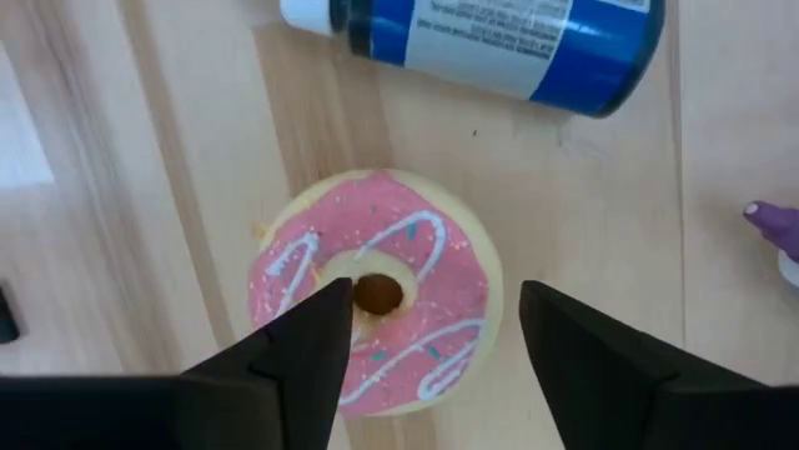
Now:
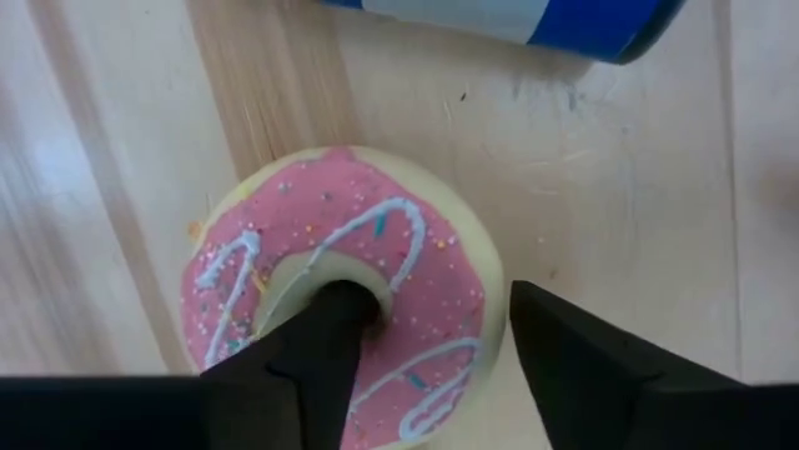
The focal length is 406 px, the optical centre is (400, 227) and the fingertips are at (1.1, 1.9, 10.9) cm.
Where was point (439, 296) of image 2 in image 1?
[454, 286]
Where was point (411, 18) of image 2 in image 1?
[444, 77]
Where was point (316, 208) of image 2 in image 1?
[364, 216]
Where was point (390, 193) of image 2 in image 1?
[420, 206]
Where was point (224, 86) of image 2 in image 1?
[283, 117]
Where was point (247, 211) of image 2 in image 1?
[310, 218]
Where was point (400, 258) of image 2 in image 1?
[425, 256]
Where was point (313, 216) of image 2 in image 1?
[361, 223]
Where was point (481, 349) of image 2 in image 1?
[484, 328]
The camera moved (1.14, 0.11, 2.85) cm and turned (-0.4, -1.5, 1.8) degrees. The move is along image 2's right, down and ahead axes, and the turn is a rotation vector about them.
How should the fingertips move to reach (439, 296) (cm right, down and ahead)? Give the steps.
In image 1: (454, 286)
Lens distortion: small
Without the rotation = (454, 286) rotated by (0.4, 1.5, -1.8) degrees = (467, 281)
Disparity in x = 467 - 439 = 28 px
Pixels from centre = 467 - 400 = 67 px
Depth = (focal length * move right - pixels from centre * move ahead) / disparity = (406 * 1.14 - 67 * 2.85) / 28 = (462.84 - 190.95) / 28 = 271.89 / 28 = 9.7 cm
Right of the camera = (x - centre x) * depth / focal length = (439 - 400) * 9.7 / 406 = 0.9 cm
Down from the camera = (y - centre y) * depth / focal length = (296 - 227) * 9.7 / 406 = 1.6 cm
Offset = (right, down, depth) - fingertips = (0.9, 1.6, 9.7) - (1.1, 1.9, 10.9) = (-0.2, -0.3, -1.2) cm
Between the fingers? yes
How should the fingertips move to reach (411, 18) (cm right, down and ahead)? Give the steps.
In image 1: (444, 77)
Lens distortion: small
Without the rotation = (444, 77) rotated by (0.4, 1.5, -1.8) degrees = (450, 72)
Disparity in y = 72 - 18 = 54 px
Pixels from centre = 72 - 227 = -155 px
Depth = (focal length * move down - pixels from centre * move ahead) / disparity = (406 * 0.11 - (-155) * 2.85) / 54 = (44.66 - (-441.75)) / 54 = 486.41 / 54 = 9.0 cm
Right of the camera = (x - centre x) * depth / focal length = (411 - 400) * 9.0 / 406 = 0.2 cm
Down from the camera = (y - centre y) * depth / focal length = (18 - 227) * 9.0 / 406 = -4.6 cm
Offset = (right, down, depth) - fingertips = (0.2, -4.6, 9.0) - (1.1, 1.9, 10.9) = (-0.9, -6.5, -1.9) cm
Between the fingers? no
